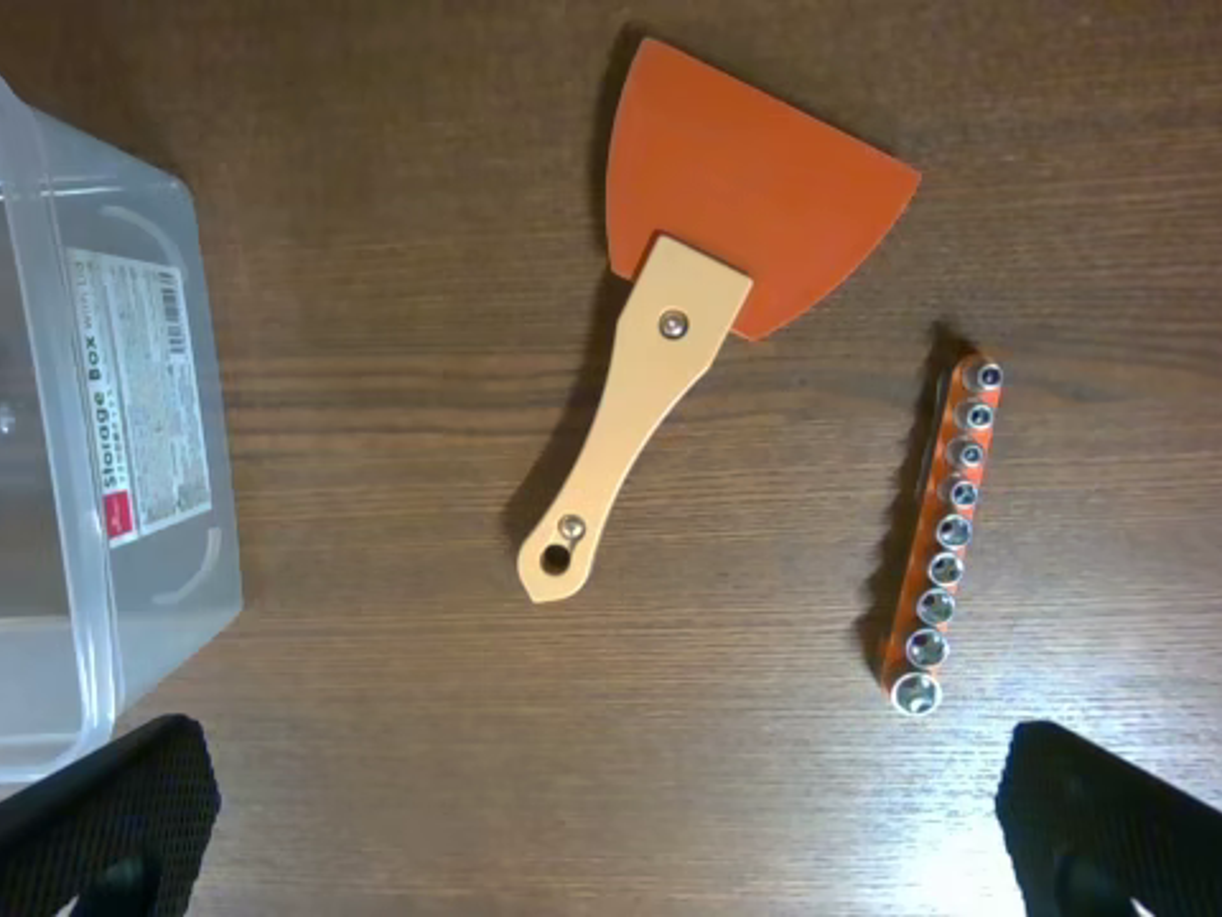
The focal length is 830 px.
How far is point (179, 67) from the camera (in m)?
0.289
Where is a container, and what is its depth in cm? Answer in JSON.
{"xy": [14, 571], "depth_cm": 31.8}
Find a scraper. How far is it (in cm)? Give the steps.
Location: (754, 202)
Opposite edges: (537, 598), (784, 104)
Size in the image = √((784 - 537)² + (598 - 104)²) = 552 px
Physical size ≈ 18.2 cm
Depth = focal length × physical size / size in the image = 830 × 18.2 / 552 = 27.4 cm
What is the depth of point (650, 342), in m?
0.272
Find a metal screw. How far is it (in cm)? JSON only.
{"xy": [670, 322], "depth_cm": 27.3}
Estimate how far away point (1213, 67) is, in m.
0.264
